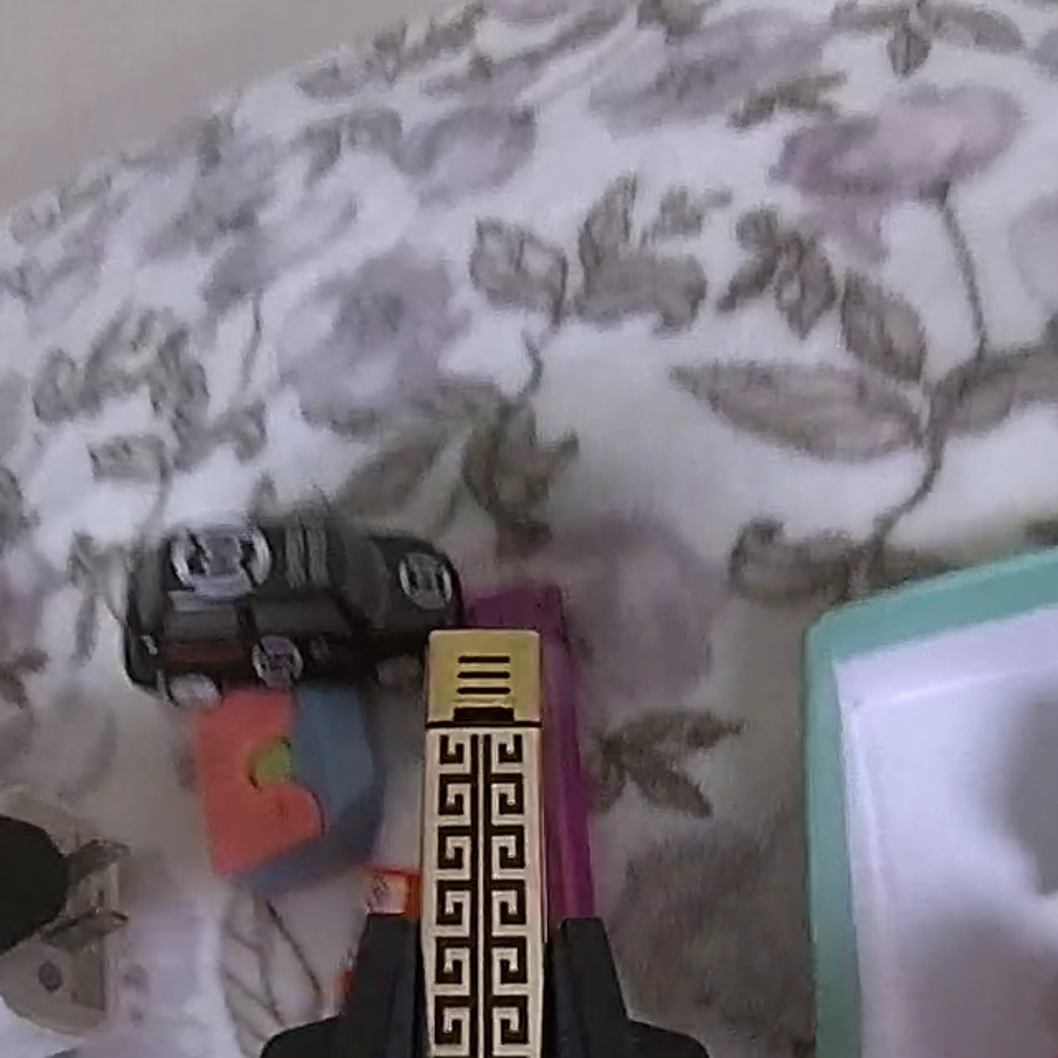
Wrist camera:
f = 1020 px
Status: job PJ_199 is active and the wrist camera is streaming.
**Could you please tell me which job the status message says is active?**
Job PJ_199

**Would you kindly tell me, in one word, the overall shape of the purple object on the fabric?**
Rectangular

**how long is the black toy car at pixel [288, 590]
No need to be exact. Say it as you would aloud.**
Seven centimetres

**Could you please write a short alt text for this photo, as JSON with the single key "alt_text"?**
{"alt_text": "Several small objects and a container lying on a floral-patterned fabric, seen from a gripper's camera"}

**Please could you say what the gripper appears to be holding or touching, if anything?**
A slim gold-and-black patterned bar

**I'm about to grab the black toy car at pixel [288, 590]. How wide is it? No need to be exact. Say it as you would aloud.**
Three centimetres

